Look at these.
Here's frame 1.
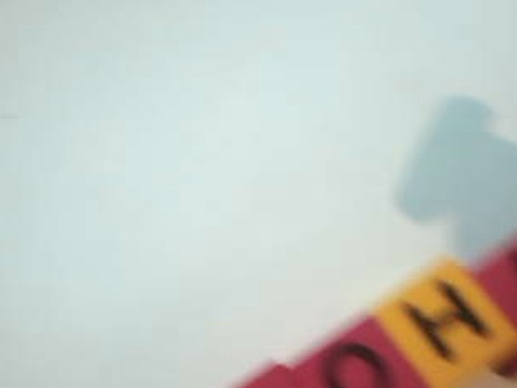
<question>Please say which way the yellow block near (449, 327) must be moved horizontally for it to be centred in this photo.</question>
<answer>left</answer>
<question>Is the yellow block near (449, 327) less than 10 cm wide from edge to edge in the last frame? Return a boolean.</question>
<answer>true</answer>
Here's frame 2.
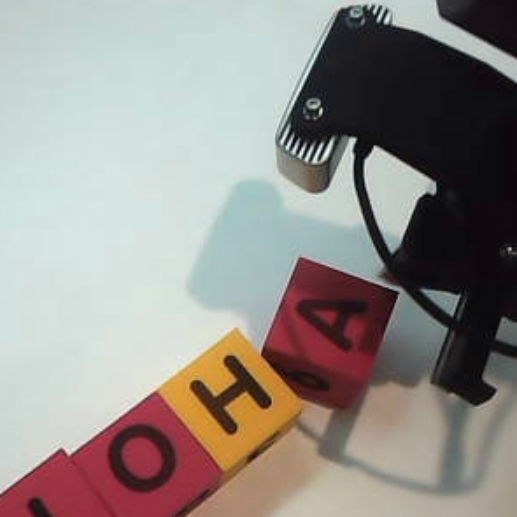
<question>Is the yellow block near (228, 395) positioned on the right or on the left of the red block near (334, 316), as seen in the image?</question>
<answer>left</answer>
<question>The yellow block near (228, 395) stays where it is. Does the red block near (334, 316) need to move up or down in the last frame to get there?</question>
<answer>down</answer>
